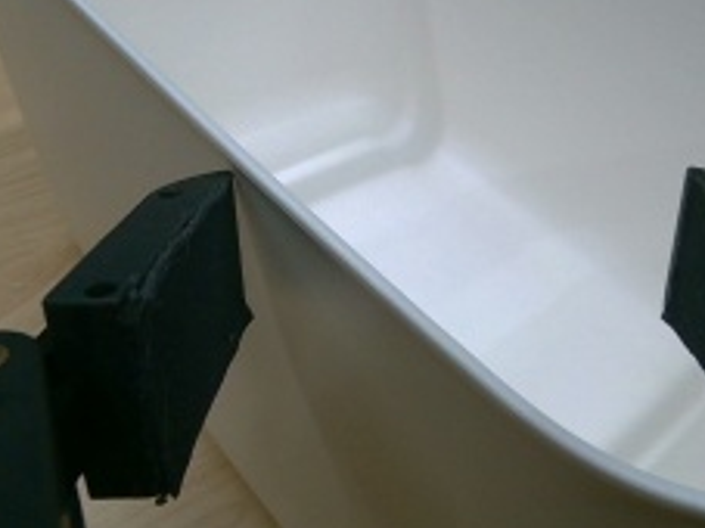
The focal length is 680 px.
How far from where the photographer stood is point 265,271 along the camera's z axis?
0.384 feet

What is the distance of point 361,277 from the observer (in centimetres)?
9.3

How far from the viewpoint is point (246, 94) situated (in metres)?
0.31

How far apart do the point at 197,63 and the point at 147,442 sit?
0.24 metres

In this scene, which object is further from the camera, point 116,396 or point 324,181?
point 324,181

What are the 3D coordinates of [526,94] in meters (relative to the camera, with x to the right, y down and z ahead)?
(0.079, -0.076, 0.296)

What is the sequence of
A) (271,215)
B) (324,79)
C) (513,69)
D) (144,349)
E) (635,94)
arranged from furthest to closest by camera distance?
(324,79)
(513,69)
(635,94)
(271,215)
(144,349)

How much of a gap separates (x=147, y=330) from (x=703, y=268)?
76 mm

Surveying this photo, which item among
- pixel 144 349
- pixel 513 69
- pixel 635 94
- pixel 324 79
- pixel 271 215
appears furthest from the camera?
pixel 324 79

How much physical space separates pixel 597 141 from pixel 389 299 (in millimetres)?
220

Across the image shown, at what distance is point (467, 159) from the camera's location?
0.32m

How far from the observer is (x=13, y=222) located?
0.29 m

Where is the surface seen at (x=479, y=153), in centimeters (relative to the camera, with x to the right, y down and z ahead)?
(6.1, -5.3, 31.6)

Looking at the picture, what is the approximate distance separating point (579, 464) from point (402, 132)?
0.883 feet

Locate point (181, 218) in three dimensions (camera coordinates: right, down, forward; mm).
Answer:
(-22, -6, 90)

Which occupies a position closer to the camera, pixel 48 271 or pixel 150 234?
pixel 150 234

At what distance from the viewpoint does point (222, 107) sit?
0.30 m

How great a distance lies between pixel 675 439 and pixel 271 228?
18.3 centimetres

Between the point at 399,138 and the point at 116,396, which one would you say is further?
the point at 399,138

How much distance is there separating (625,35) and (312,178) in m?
0.14

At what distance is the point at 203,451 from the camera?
0.23 meters

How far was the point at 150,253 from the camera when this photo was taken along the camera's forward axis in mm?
83

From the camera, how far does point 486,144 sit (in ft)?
1.03
